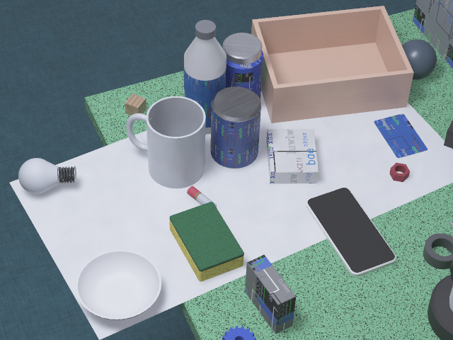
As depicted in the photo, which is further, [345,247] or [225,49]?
[225,49]

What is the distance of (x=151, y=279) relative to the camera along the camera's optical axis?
149.5 centimetres

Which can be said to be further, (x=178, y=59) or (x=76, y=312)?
(x=178, y=59)

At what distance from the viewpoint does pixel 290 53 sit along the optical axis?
183.4 centimetres

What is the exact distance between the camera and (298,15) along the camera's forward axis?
1.79 metres

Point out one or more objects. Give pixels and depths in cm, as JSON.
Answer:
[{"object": "card", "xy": [400, 135], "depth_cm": 171.2}, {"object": "mug", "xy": [173, 152], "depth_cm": 156.9}]

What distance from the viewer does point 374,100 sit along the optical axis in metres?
1.73

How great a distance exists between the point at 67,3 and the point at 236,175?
5.256 ft

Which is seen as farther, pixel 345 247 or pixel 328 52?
pixel 328 52

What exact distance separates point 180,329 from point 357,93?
86.3cm

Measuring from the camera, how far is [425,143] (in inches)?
67.04

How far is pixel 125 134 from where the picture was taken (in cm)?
170.1

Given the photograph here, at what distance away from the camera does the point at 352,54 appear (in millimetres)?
1836

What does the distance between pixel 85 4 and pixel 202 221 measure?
1.69 metres

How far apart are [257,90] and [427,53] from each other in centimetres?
28.7

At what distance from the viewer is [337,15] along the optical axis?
1.79 m

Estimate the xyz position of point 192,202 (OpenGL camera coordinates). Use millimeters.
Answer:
(-50, -49, -1609)

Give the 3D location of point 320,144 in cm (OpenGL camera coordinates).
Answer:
(14.8, 3.9, -169.6)
